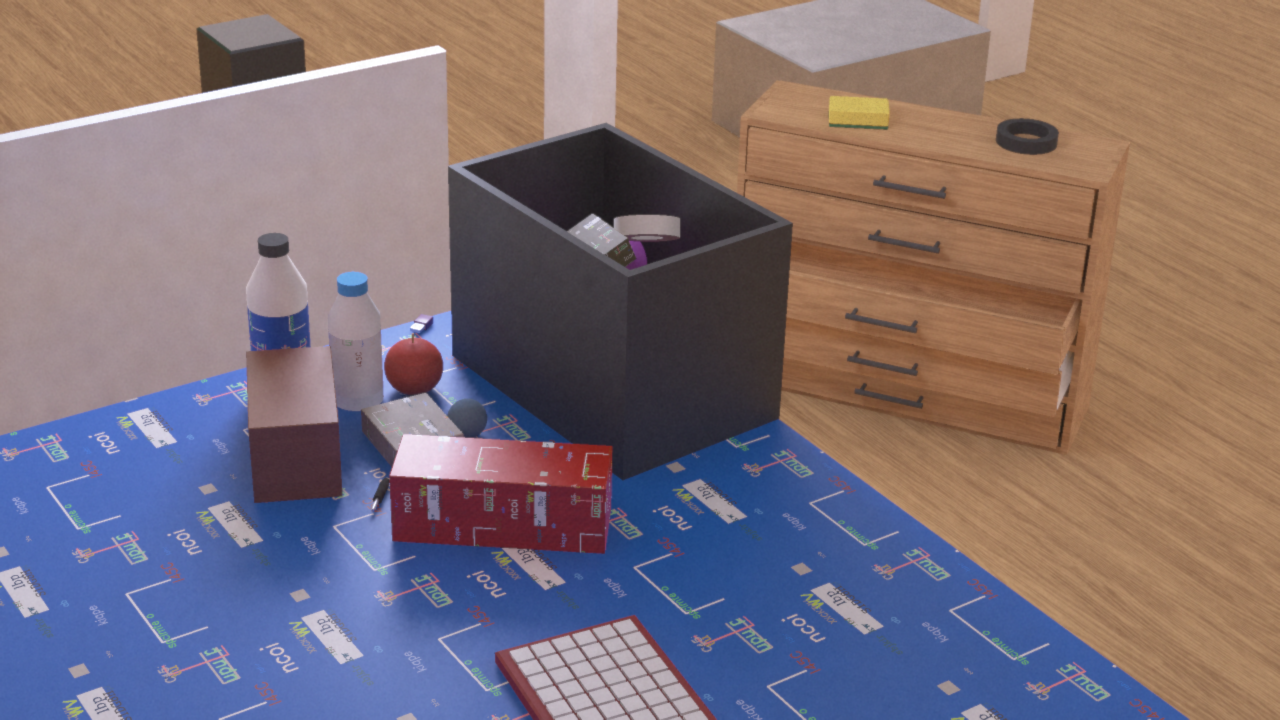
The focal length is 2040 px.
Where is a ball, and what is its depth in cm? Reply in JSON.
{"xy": [468, 417], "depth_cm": 199.4}
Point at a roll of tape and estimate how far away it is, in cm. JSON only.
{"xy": [648, 227], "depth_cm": 201.7}
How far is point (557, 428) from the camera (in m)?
2.030
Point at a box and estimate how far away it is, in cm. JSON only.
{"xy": [404, 420], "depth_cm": 199.4}
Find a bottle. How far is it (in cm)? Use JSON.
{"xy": [356, 344], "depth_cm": 202.3}
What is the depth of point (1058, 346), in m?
3.525
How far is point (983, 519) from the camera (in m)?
3.563
